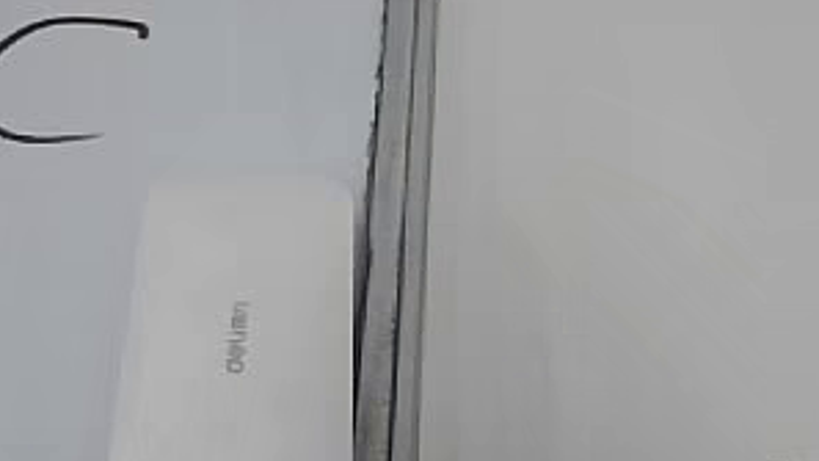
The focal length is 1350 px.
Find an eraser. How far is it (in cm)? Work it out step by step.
Pixel: (233, 390)
Endpoints: (118, 387), (352, 393)
Apparent size = √((352 - 118)² + (393 - 387)²) = 234 px
Real size ≈ 6.8 cm
Depth = focal length × real size / apparent size = 1350 × 6.8 / 234 = 39.2 cm
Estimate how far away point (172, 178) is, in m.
0.444
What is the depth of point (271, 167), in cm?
44.6
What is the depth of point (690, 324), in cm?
42.7
